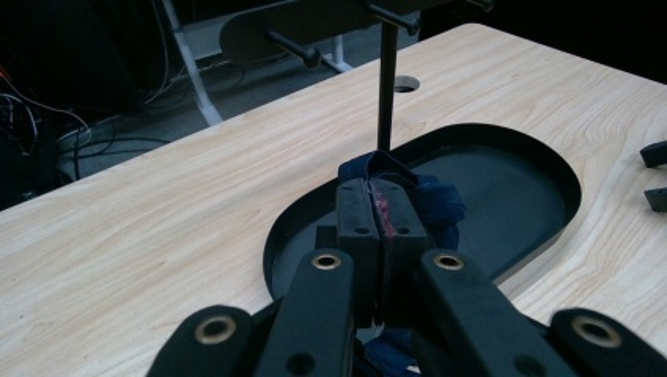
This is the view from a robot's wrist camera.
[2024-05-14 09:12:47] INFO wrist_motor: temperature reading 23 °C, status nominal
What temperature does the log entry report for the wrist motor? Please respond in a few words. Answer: 23 °C
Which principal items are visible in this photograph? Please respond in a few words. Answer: Gripper, dark blue fabric, black stand with tray, wooden table, cables
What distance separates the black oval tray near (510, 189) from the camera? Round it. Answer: The camera is 34 centimetres from the black oval tray near (510, 189).
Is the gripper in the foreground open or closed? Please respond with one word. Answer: Closed
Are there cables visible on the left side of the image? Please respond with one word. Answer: Yes
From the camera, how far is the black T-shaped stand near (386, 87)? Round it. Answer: I'd say 27 centimetres.
